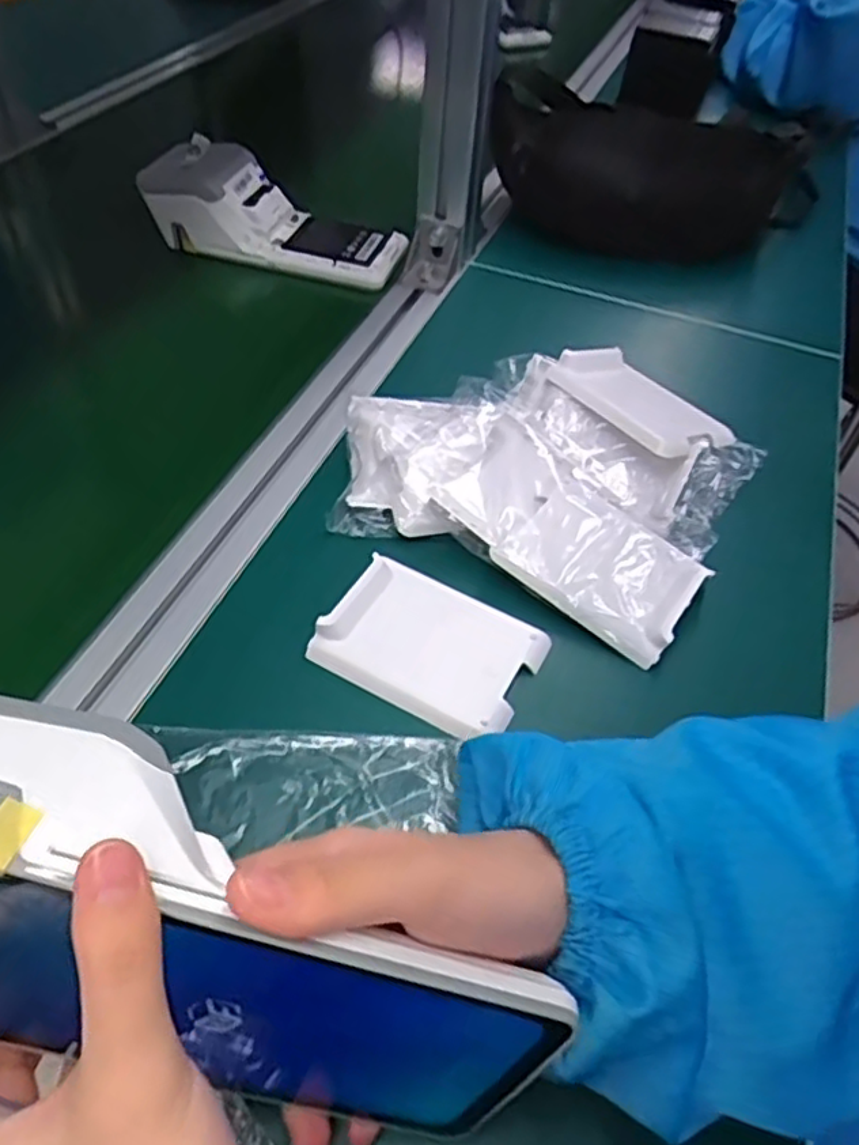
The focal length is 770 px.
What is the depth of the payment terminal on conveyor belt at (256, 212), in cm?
61.3
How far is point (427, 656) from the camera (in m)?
0.37
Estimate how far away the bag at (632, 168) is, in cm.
69.4
